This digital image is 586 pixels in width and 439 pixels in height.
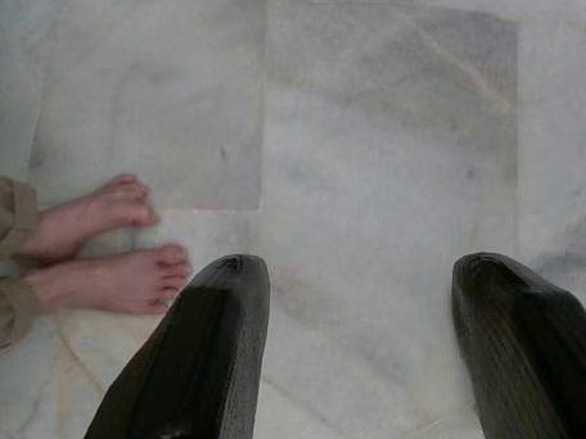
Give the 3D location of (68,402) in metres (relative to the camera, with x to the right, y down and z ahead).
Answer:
(-0.333, 0.273, 0.786)

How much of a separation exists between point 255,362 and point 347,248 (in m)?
0.603

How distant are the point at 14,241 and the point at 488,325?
0.719 metres

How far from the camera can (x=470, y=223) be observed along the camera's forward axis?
64.6 centimetres

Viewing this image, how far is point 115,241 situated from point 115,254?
41 mm

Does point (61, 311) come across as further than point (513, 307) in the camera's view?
Yes

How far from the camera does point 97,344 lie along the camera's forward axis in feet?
2.527

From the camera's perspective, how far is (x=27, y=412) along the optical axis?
812mm

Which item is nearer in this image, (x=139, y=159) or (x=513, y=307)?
(x=513, y=307)

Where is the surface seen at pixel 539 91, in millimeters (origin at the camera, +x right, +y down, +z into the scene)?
(309, -161, 640)

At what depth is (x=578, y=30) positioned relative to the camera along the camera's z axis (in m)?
0.634

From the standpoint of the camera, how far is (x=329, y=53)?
71.4 centimetres

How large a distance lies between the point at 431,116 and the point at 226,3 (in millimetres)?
340

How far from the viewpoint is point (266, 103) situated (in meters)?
0.733

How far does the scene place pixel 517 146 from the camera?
641 millimetres

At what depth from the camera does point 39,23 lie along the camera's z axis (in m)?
0.873

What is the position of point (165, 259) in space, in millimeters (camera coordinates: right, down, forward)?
(-175, 56, 727)

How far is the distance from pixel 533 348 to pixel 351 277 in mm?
617

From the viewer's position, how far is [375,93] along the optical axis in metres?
0.692

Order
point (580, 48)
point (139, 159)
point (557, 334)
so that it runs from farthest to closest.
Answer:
point (139, 159) > point (580, 48) > point (557, 334)

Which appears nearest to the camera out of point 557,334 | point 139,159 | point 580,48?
point 557,334

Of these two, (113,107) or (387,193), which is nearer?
(387,193)

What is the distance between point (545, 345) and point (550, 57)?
2.236 ft
